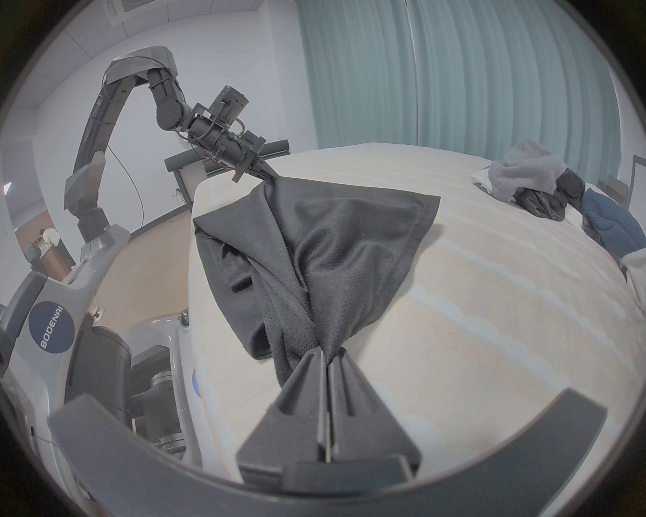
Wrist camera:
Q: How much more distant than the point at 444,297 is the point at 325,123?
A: 1875 millimeters
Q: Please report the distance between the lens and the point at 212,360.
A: 93 millimeters
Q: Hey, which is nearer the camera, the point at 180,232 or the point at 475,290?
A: the point at 475,290
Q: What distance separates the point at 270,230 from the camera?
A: 153 millimeters
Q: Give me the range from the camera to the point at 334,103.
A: 1689 millimeters
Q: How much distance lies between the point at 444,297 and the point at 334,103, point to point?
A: 2492 millimeters
